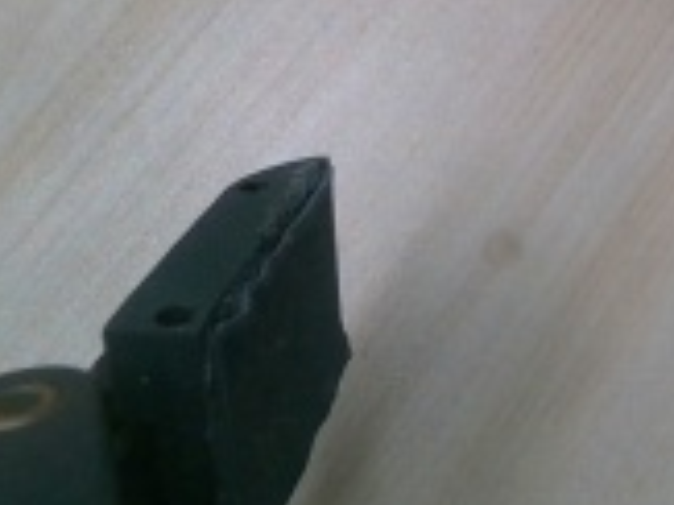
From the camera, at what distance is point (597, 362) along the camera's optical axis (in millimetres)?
135

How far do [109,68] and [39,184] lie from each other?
0.021 meters

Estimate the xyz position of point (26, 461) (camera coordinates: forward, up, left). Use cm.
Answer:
(6.8, -1.4, 2.0)

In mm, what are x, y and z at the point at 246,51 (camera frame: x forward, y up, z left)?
(148, 32, 14)

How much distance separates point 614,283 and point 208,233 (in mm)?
76

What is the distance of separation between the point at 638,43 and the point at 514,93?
0.083ft

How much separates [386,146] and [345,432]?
44 mm

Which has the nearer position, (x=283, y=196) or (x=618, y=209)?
(x=283, y=196)

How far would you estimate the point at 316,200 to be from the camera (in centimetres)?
9.5

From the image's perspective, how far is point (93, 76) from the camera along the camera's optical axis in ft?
0.481

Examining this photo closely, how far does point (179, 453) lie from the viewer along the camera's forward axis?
7.3 centimetres

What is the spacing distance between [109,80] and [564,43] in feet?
0.242

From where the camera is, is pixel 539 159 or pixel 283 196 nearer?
pixel 283 196

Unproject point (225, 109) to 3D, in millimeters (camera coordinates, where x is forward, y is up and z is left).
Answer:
(145, 23, 17)

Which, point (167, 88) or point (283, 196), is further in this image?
point (167, 88)

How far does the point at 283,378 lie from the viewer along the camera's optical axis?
0.087 metres

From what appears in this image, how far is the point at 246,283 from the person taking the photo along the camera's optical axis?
8.0cm

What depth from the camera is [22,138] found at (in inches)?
5.67

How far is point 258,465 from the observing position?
0.081 metres

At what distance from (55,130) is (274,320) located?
7.5 cm

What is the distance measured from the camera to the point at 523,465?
0.132m
